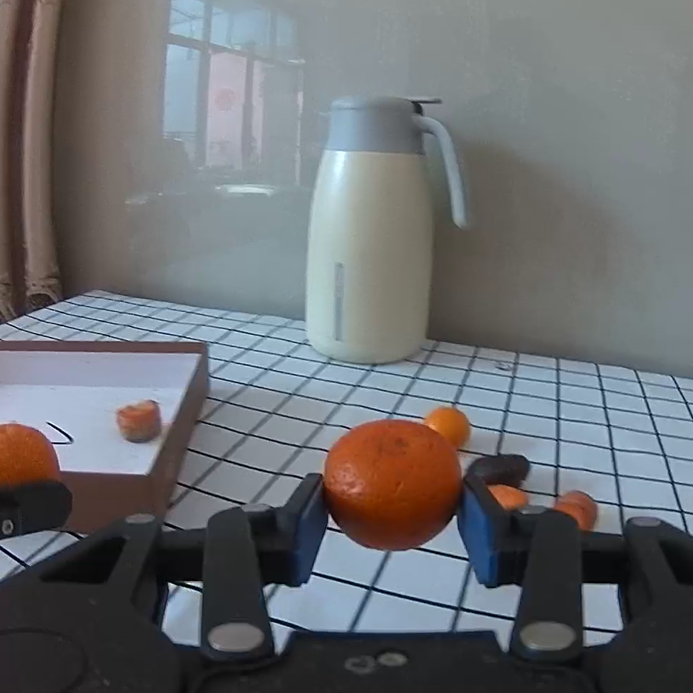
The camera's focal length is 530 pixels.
What's the small orange fruit seen at (392, 476)'s width? approximately 34mm
Which would the camera see as farther away: the small orange fruit seen at (392, 476) or the box? the box
Please compute the straight-line distance between the small orange fruit seen at (392, 476) and the box seen at (65, 389). approximately 443mm
